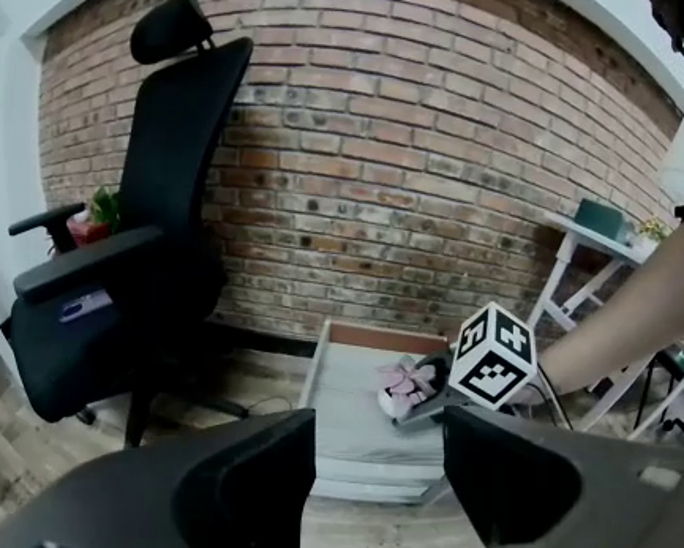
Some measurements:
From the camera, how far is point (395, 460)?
about 13.1 in

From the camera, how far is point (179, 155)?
about 18.1 in

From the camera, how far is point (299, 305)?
about 34.5 in

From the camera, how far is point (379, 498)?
about 18.1 in

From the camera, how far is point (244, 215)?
about 29.5 in

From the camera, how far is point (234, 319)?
about 36.9 in

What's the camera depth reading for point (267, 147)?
about 25.8 in

